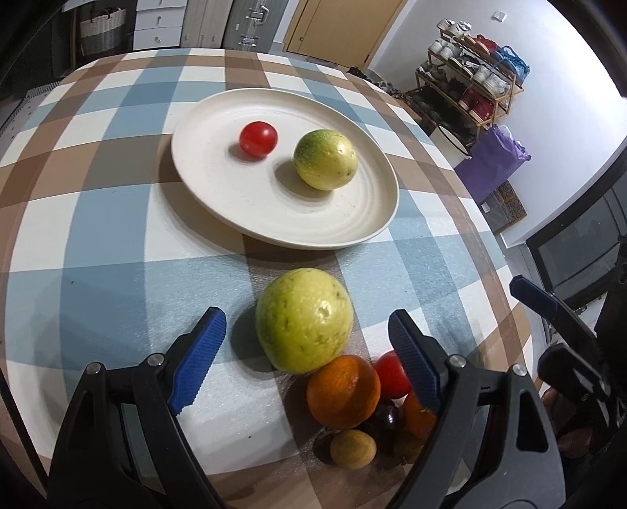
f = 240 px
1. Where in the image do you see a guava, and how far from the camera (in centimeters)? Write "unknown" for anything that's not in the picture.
(304, 319), 12.0 cm
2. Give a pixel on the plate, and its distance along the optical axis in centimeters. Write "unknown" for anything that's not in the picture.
(243, 196), 20.9 cm
